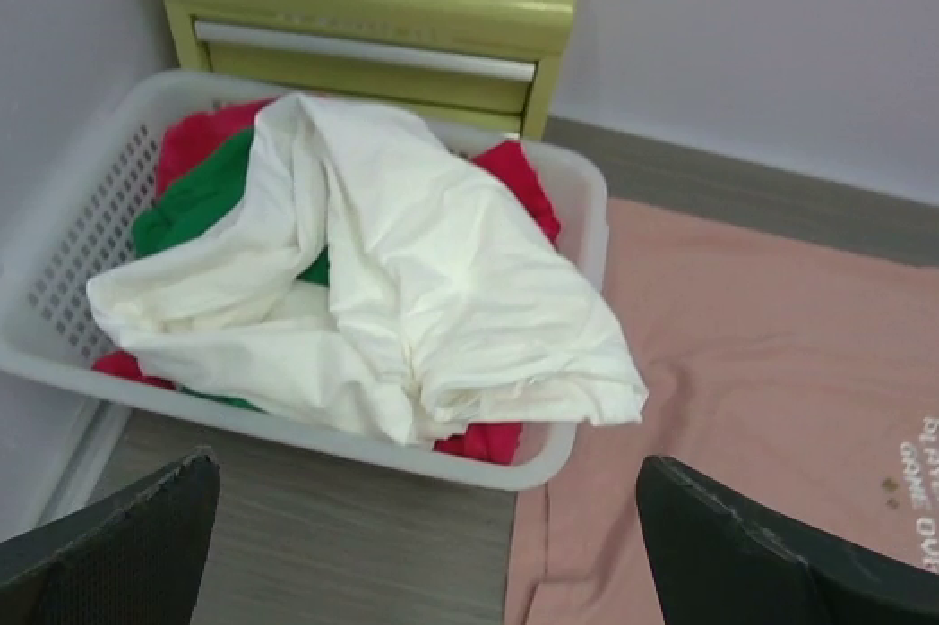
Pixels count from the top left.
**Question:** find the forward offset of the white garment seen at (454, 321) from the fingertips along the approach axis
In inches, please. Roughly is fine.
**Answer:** 7 inches forward.

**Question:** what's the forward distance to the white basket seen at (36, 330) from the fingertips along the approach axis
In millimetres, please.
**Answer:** 221 millimetres ahead.

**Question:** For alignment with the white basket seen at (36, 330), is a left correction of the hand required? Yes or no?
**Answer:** yes

